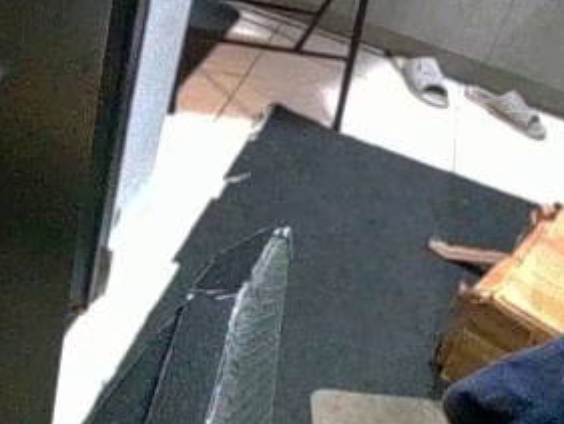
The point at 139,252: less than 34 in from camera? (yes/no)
no
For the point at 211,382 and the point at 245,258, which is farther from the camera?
the point at 245,258
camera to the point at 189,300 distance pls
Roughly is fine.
around 4 in
